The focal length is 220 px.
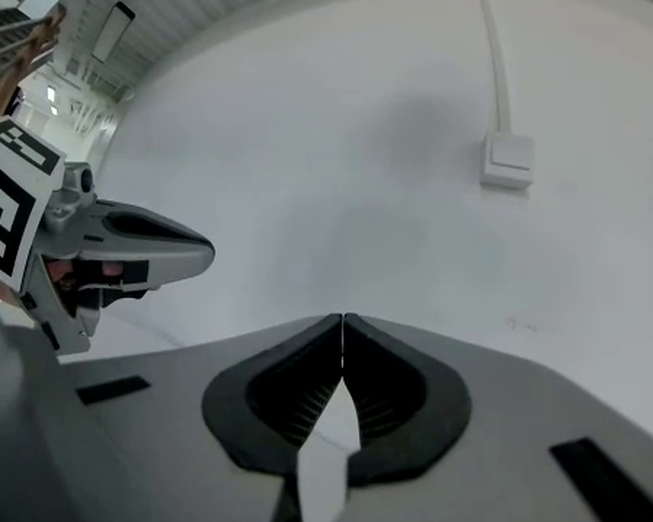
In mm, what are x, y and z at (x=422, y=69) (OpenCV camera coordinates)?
(212, -420, 343)

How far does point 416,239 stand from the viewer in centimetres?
34.6

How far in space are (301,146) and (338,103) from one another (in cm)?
13.6

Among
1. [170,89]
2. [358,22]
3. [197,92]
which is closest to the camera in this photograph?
[358,22]

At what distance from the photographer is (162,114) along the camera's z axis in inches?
36.18

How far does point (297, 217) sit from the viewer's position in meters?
0.448

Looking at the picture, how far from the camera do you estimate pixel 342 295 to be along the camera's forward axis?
1.297 feet

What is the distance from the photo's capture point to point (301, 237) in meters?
0.440

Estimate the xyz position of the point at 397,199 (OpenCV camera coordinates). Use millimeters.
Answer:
(125, -105, 362)

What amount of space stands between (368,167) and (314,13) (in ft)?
2.560

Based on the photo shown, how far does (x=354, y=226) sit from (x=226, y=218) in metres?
0.347

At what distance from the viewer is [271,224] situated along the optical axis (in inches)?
18.73

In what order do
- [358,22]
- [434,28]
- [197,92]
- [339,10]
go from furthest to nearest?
1. [197,92]
2. [339,10]
3. [358,22]
4. [434,28]

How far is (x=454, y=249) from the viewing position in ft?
1.047

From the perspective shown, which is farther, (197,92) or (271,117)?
(197,92)

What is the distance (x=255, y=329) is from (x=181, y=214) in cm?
46.0

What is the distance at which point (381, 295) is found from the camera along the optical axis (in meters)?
0.366

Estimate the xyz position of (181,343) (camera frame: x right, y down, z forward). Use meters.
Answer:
(-0.412, 0.250, 0.583)

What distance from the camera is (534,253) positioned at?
26.3 cm

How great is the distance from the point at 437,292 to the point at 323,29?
2.797ft

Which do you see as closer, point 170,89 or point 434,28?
point 434,28

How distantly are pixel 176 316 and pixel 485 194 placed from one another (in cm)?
80.9

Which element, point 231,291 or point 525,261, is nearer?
point 525,261
